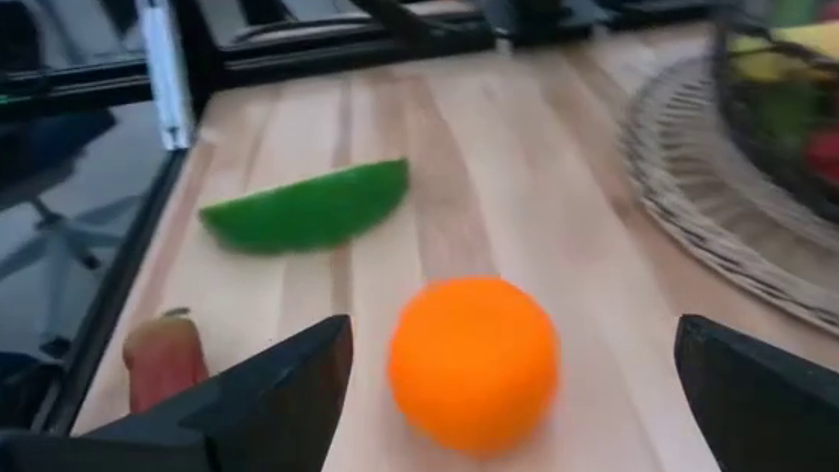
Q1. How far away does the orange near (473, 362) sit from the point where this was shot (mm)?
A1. 191mm

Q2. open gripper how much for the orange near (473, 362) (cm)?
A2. 7.2cm

